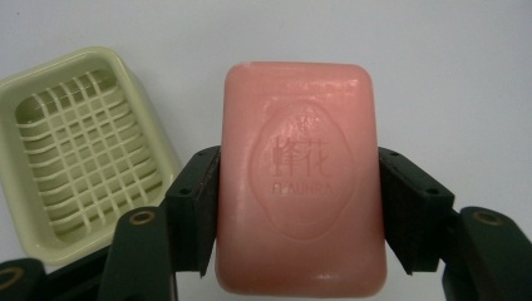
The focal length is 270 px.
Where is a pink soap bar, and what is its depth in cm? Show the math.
Location: (300, 243)
Opposite edges: (221, 179), (379, 179)
Apparent size = 379 - 221 = 158 px
Real size ≈ 4.9 cm
Depth = focal length × real size / apparent size = 270 × 4.9 / 158 = 8.4 cm
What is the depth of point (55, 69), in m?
0.171
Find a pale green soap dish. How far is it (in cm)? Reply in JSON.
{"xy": [89, 166], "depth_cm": 16.8}
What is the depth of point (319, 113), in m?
0.086
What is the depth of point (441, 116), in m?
0.208
